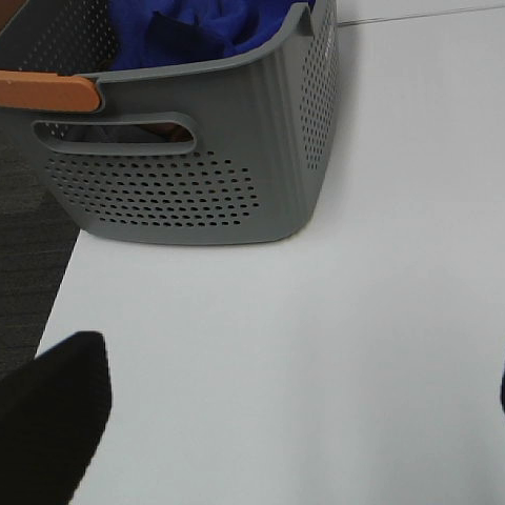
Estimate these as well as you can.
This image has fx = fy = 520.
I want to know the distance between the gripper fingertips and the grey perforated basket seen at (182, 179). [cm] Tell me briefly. 30.4 cm from the fingertips.
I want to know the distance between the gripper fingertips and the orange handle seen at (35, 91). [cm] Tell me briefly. 29.8 cm from the fingertips.
